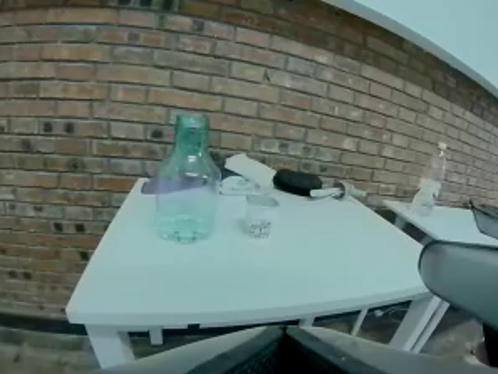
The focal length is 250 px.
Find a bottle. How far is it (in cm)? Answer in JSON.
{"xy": [186, 181], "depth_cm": 43.4}
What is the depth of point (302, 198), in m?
0.854
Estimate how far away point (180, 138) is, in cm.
42.5
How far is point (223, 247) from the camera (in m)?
0.491
